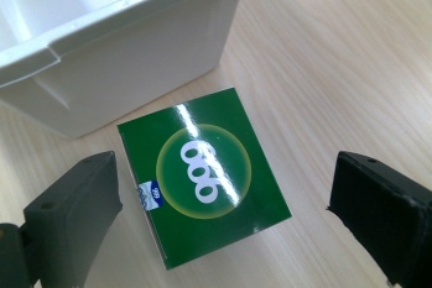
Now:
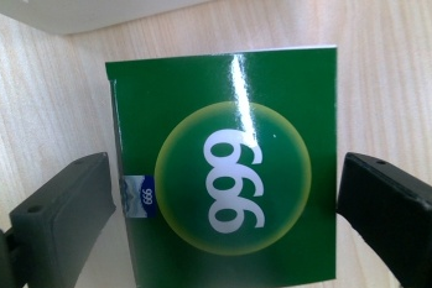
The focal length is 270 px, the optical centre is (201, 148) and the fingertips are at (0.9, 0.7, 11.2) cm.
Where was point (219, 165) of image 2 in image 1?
[192, 162]
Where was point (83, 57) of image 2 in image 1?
[92, 148]
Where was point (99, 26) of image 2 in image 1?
[101, 125]
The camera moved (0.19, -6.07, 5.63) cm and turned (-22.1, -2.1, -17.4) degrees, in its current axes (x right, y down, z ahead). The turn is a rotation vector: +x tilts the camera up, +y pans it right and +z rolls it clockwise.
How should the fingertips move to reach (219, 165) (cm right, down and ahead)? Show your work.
Same point in image 1: (192, 162)
Lens distortion: small
With the camera's turn undone = (192, 162) rotated by (22.1, 2.1, 17.4) degrees = (214, 54)
Disparity in y = 54 − 165 = -111 px
Pixels from centre = 54 − 148 = -94 px
Depth = (focal length × move down − pixels from centre × move ahead) ÷ disparity = (270 × (-6.07) − (-94) × 5.63) ÷ (-111) = (-1638.9 − (-529.22)) ÷ (-111) = -1109.68 ÷ (-111) = 10.0 cm
Right of the camera = (x − centre x) × depth ÷ focal length = (219 − 201) × 10.0 ÷ 270 = 0.7 cm
Down from the camera = (y − centre y) × depth ÷ focal length = (165 − 148) × 10.0 ÷ 270 = 0.6 cm
From the fingertips = (right, down, depth) − fingertips = (0.7, 0.6, 10.0) − (0.9, 0.7, 11.2) = (-0.2, -0.1, -1.2) cm
Between the fingers? yes
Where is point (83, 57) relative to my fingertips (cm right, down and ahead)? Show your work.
Same point in image 1: (92, 148)
Lens distortion: small
With the camera's turn undone = (92, 148) rotated by (22.1, 2.1, 17.4) degrees = (115, 5)
Disparity in y = 5 − 57 = -52 px
Pixels from centre = 5 − 148 = -143 px
Depth = (focal length × move down − pixels from centre × move ahead) ÷ disparity = (270 × (-6.07) − (-143) × 5.63) ÷ (-52) = (-1638.9 − (-805.09)) ÷ (-52) = -833.81 ÷ (-52) = 16.0 cm
Right of the camera = (x − centre x) × depth ÷ focal length = (83 − 201) × 16.0 ÷ 270 = -7.0 cm
Down from the camera = (y − centre y) × depth ÷ focal length = (57 − 148) × 16.0 ÷ 270 = -5.4 cm
From the fingertips = (right, down, depth) − fingertips = (-7.0, -5.4, 16.0) − (0.9, 0.7, 11.2) = (-7.9, -6.1, 4.8) cm
Between the fingers? no
